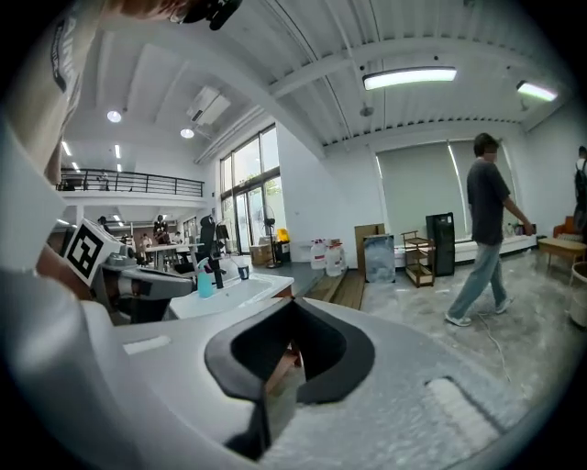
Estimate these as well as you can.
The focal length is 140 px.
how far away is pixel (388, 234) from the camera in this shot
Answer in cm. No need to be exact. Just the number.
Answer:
208
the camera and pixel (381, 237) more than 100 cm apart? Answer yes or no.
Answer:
yes
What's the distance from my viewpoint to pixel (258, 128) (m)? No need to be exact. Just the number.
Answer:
4.05
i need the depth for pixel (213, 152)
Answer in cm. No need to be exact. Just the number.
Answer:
501
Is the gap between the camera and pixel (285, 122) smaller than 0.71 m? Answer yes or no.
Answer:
no
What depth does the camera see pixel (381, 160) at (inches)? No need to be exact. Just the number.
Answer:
94
